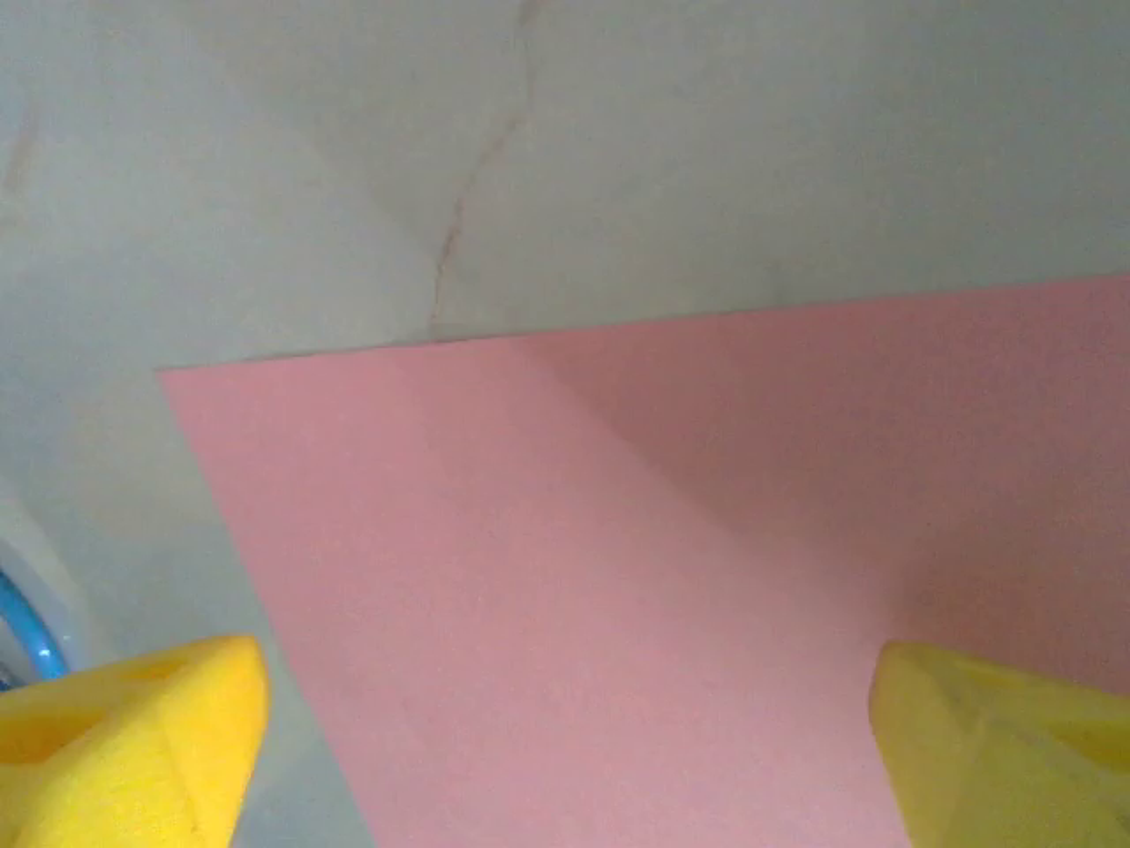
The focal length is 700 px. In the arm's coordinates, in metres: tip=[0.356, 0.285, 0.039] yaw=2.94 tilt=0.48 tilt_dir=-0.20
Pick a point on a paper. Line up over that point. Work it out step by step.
Paper: at (587, 578)
Spot straight below the gripper: (642, 568)
Gap right in the image ~ -0.010 m
Gap up in the image ~ -0.006 m
Image right, in the arm's axes = (cos(yaw), sin(yaw)) = (cos(2.94), sin(2.94)) = (-0.980, 0.200)
Image up, in the arm's axes = (-sin(yaw), cos(yaw)) = (-0.200, -0.980)
Move = gap right * image right + gap up * image up = -0.010 * (-0.980, 0.200) + (-0.006) * (-0.200, -0.980) = (0.011, 0.004) m
Target = tip + move = (0.356, 0.285) + (0.011, 0.004) = (0.367, 0.289) m
Distance to move = sqrt(0.011**2 + 0.004**2) = 0.012 m
Already lined up (within 0.02 m)? 0.012 < 0.02, so yes
